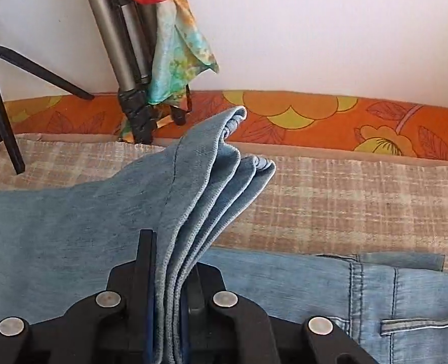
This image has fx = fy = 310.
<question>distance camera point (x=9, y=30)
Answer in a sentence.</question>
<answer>The z-distance from the camera to point (x=9, y=30) is 30.9cm.</answer>
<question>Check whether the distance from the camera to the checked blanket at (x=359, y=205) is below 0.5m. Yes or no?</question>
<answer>yes</answer>
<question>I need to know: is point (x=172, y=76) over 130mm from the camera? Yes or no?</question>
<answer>yes</answer>
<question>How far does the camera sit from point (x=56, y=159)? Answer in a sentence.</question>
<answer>Point (x=56, y=159) has a depth from the camera of 33.1cm.</answer>
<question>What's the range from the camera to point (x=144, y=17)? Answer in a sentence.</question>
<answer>Point (x=144, y=17) lies at roughly 23.2cm from the camera.</answer>
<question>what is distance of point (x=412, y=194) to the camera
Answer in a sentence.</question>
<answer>In this image, the depth of point (x=412, y=194) is roughly 24.5cm.</answer>
